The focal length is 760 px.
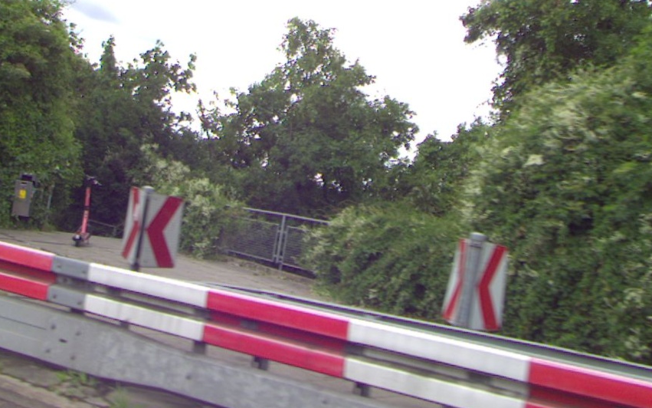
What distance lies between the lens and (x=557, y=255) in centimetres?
875

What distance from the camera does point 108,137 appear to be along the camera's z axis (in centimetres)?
2032

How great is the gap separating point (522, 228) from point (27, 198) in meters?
10.0

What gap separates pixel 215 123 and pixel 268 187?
654cm

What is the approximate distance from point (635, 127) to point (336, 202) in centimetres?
1870

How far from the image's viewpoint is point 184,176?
63.6ft

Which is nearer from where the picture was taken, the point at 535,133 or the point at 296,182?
the point at 535,133

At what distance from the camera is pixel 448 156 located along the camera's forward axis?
3653 centimetres

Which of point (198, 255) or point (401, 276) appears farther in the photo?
point (198, 255)

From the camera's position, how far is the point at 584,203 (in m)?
8.74

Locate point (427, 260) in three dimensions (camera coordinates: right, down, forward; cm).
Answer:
(132, 72, 1029)

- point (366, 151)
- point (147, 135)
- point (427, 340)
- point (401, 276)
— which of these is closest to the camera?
point (427, 340)

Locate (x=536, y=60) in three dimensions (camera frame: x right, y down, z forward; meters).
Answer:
(7.26, -4.81, 27.32)

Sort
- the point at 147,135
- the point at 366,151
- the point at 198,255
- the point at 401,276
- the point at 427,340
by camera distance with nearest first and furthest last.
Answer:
the point at 427,340 → the point at 401,276 → the point at 198,255 → the point at 147,135 → the point at 366,151

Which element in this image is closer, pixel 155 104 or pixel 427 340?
pixel 427 340

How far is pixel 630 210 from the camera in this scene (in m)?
8.26

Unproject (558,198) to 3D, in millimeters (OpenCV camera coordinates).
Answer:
(2586, -69, 8856)

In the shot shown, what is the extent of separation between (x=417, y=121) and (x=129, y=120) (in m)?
13.6

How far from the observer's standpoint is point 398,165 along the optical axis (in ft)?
110

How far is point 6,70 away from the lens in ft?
48.8

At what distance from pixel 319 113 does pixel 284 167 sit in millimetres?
2016

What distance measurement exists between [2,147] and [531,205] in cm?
1120

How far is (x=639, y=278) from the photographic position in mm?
8113
